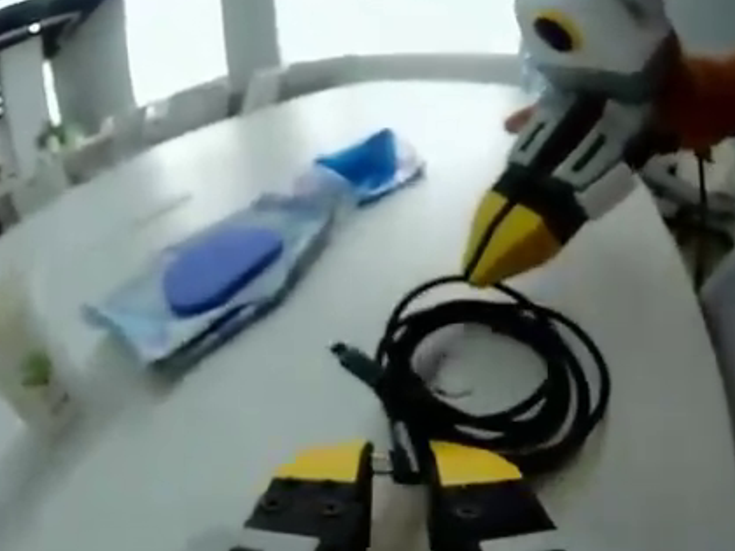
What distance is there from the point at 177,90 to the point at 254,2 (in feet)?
4.497

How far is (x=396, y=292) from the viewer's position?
0.775 feet

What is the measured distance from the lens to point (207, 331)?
0.684 ft

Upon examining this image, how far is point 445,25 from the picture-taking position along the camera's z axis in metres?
1.904

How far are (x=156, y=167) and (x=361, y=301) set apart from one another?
69.1 centimetres

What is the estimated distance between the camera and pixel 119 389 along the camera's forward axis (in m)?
0.181

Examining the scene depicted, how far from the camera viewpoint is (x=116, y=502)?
4.69 inches

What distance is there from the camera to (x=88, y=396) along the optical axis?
0.576ft

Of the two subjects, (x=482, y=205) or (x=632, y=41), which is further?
(x=482, y=205)

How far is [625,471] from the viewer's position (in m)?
0.112

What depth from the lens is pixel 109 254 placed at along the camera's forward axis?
1.124 feet

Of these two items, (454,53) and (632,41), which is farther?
(454,53)

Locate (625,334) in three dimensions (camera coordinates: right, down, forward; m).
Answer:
(0.151, 0.034, 0.178)

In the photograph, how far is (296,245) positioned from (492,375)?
182 millimetres

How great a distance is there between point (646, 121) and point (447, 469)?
172 mm

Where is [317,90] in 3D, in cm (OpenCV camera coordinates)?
(-38.7, -137.1, 250.0)

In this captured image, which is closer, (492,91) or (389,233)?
(389,233)
